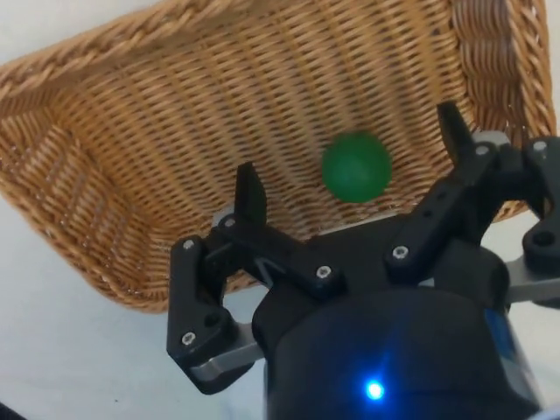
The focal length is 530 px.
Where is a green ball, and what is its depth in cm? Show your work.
Pixel: (356, 161)
Endpoints: (356, 132), (356, 202)
Apparent size = 202 - 132 = 70 px
True size: about 4.4 cm
Depth = focal length * true size / apparent size = 530 * 4.4 / 70 = 33.3 cm
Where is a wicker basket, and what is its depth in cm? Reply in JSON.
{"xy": [131, 122], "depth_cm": 33.4}
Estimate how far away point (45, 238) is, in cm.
33.1
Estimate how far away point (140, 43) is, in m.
0.251
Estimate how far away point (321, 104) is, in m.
0.327
